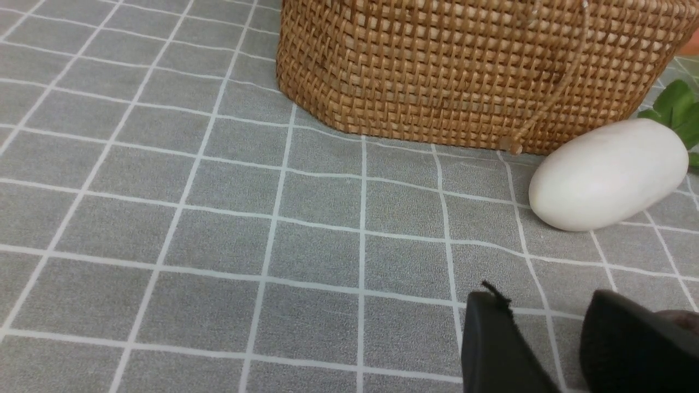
Along the camera's viewing axis, the spot at pixel column 307, row 174 is 29.3 centimetres out.
From the viewpoint of this photo, the spot at pixel column 21, row 261 is 21.9 centimetres away.
Along the camera's viewing axis, the spot at pixel column 497, row 231 is 29.3 centimetres out.
Between the spot at pixel column 558, row 309 and the spot at pixel column 96, row 71, the one closer to the camera is the spot at pixel column 558, row 309.
The z-distance from the camera to the spot at pixel column 501, row 223 is 29.8 centimetres.
The distance of the spot at pixel column 501, row 223 from the spot at pixel column 96, row 71 is about 27.4 centimetres.
The distance from the camera to the spot at pixel column 513, row 45 comes out to 29.0 centimetres.
